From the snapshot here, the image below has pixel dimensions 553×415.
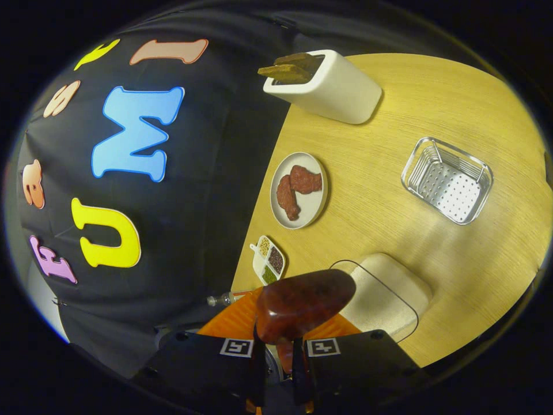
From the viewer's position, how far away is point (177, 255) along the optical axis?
2.324ft

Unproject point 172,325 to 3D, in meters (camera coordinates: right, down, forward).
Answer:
(-0.669, 0.846, 0.808)

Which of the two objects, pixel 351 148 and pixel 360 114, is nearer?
pixel 360 114

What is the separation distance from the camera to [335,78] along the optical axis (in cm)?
20.6

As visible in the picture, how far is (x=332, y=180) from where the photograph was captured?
15.64 inches

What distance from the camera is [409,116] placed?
23.3 cm

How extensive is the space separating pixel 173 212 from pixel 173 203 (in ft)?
0.131

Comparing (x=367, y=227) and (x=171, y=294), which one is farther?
(x=171, y=294)

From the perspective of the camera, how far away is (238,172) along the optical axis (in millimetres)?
683

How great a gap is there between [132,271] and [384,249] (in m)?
0.983

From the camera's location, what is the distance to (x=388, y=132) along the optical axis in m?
0.278

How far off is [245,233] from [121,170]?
60.0cm

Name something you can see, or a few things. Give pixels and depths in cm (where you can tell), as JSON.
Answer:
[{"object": "white chopstick holder", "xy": [332, 87], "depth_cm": 21.8}, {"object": "small bottle", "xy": [225, 298], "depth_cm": 56.3}, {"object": "metal wire basket", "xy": [447, 188]}, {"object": "small divided dish", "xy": [268, 260], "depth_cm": 55.9}, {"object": "rice container", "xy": [382, 290], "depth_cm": 21.5}, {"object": "spoon", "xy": [305, 302]}]

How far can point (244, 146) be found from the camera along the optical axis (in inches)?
25.58

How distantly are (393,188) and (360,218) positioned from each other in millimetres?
93

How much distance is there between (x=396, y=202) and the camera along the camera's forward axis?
0.268 meters

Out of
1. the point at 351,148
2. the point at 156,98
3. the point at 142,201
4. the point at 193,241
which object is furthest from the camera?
the point at 193,241

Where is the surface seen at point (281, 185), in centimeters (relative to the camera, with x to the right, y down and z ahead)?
(1.4, -7.1, 52.1)
